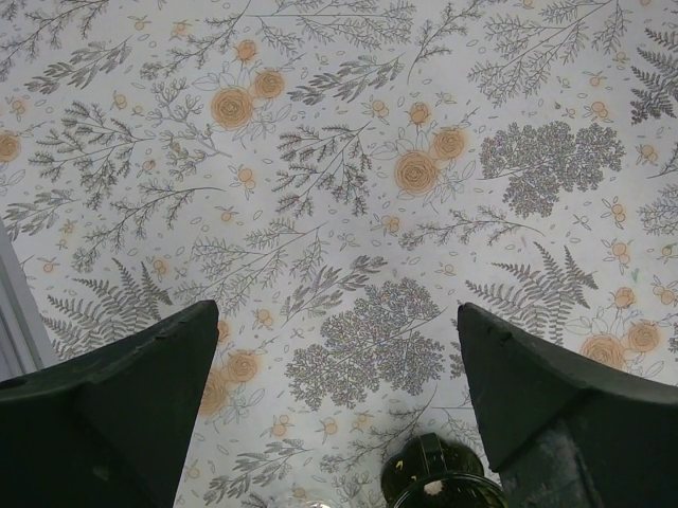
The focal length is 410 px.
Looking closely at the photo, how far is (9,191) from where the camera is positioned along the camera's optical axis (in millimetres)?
390

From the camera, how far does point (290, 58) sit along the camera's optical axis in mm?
386

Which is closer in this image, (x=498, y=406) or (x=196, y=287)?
(x=498, y=406)

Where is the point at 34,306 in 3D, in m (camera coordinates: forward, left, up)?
(0.389, 0.292, -0.046)

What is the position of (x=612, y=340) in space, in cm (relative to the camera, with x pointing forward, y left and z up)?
(37.1, -24.7, -7.5)

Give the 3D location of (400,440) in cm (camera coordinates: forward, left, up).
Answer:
(37.4, -5.5, -16.7)

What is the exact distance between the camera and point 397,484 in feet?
1.12

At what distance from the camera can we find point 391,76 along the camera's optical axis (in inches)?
15.06

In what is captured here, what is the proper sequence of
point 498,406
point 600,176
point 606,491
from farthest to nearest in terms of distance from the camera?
point 600,176 → point 498,406 → point 606,491

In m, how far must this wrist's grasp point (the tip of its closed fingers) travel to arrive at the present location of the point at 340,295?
0.23

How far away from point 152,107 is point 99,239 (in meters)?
0.14

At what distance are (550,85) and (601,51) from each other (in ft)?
0.19

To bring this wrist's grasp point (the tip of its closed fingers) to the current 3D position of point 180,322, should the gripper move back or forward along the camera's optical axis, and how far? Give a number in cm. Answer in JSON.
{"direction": "back", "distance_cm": 3.2}

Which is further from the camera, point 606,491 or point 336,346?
point 336,346

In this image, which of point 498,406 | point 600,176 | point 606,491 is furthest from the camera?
point 600,176

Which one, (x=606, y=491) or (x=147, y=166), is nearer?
(x=606, y=491)

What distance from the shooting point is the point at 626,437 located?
0.202 feet

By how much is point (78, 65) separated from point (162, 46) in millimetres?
83

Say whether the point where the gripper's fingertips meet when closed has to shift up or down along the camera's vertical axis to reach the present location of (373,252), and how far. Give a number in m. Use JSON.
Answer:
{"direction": "up", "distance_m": 0.024}

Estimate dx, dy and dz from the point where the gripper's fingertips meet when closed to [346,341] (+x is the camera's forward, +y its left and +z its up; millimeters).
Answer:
(228, -8, -57)

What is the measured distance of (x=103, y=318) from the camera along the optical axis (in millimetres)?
384

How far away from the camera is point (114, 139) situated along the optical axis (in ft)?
1.27

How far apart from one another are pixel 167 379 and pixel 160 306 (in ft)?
0.99

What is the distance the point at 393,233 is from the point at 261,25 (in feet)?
0.76

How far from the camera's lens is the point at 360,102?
383 mm

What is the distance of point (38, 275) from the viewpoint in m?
0.39

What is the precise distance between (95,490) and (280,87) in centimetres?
36.9
